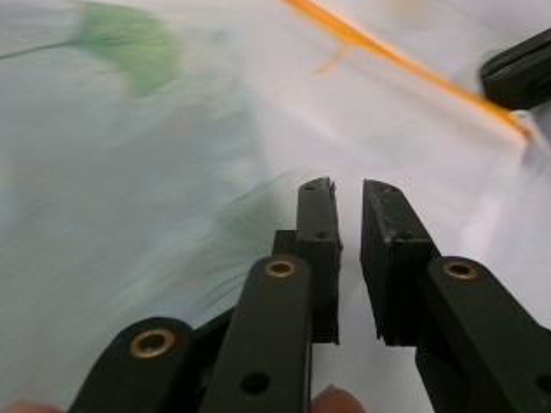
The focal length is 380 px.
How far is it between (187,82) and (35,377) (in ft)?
0.372

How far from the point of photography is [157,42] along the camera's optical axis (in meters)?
0.167

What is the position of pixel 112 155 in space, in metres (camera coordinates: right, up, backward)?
(-0.056, 0.018, -0.136)

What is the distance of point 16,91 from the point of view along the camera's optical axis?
0.472ft

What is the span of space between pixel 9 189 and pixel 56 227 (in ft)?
0.068

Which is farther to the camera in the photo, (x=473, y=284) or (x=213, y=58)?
(x=213, y=58)

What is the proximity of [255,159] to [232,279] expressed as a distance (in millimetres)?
50

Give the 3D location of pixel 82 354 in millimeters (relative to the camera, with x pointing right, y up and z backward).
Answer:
(-52, -40, -106)

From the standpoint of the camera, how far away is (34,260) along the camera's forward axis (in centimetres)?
11.6

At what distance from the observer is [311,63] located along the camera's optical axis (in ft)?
0.585

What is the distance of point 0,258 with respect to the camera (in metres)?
0.115

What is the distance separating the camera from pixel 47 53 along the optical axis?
0.155m

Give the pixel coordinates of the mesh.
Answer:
(114, 213)

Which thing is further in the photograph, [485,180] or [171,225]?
[485,180]

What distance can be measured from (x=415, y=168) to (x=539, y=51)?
0.086 meters

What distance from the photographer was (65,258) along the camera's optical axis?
0.386ft

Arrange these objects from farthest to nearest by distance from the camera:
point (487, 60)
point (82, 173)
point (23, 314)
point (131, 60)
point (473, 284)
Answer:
point (487, 60)
point (131, 60)
point (82, 173)
point (23, 314)
point (473, 284)

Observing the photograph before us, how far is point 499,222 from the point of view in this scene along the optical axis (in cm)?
15.1
